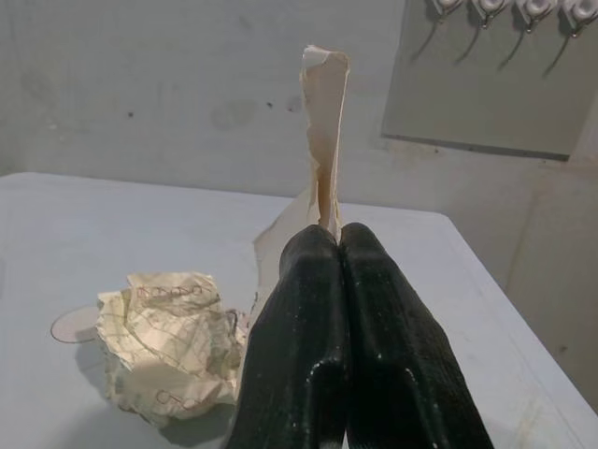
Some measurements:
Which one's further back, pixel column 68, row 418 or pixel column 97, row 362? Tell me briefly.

That's pixel column 97, row 362.

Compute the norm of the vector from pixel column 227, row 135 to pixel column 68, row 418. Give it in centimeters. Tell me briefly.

Roughly 54.0 cm in a straight line.

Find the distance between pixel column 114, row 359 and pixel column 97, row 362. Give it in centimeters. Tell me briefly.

About 4.2 cm, straight-line.

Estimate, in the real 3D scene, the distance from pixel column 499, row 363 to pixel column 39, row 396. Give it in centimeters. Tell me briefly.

Approximately 34.0 cm.

